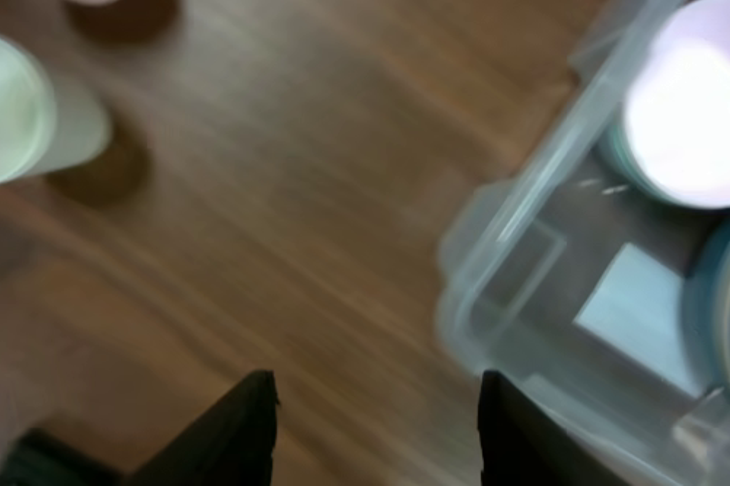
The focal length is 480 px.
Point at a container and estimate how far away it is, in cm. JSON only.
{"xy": [566, 252], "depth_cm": 34.5}
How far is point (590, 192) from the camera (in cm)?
34.1
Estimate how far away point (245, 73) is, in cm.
32.0
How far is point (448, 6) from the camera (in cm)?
32.0
